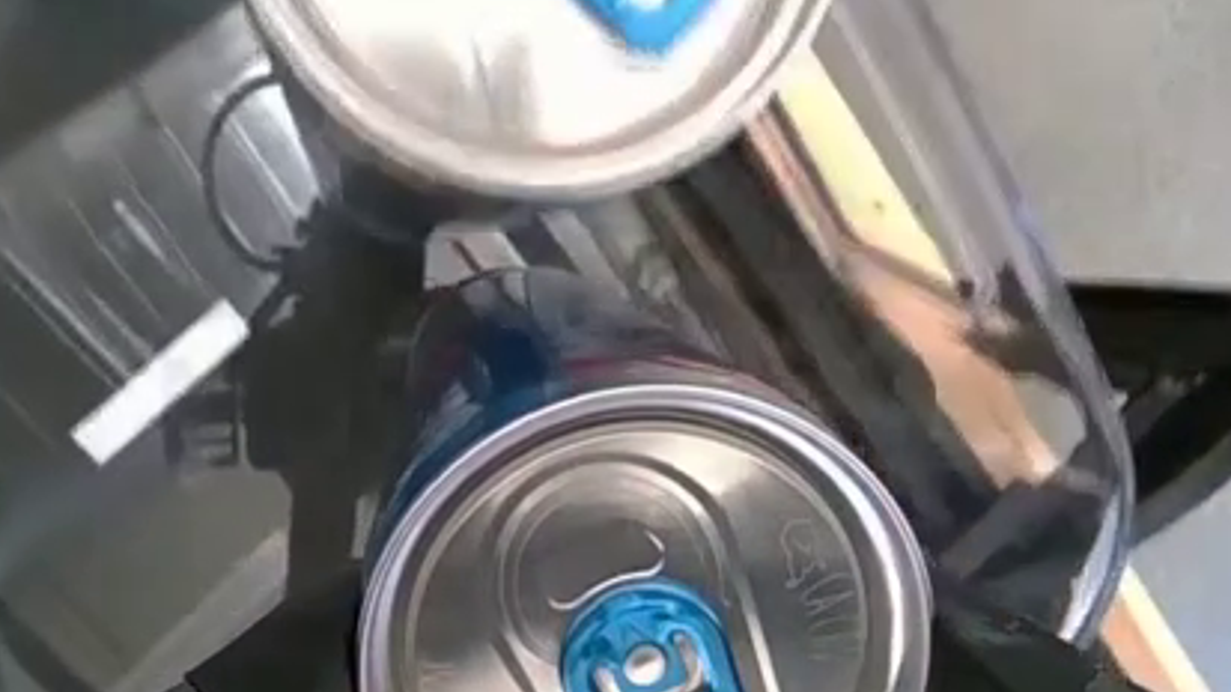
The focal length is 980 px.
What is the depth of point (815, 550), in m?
0.084
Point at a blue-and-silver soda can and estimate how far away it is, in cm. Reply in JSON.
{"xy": [645, 645], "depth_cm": 8.2}
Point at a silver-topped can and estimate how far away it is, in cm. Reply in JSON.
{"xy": [532, 46], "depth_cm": 7.8}
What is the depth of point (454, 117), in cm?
7.8
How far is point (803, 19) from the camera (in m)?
0.079
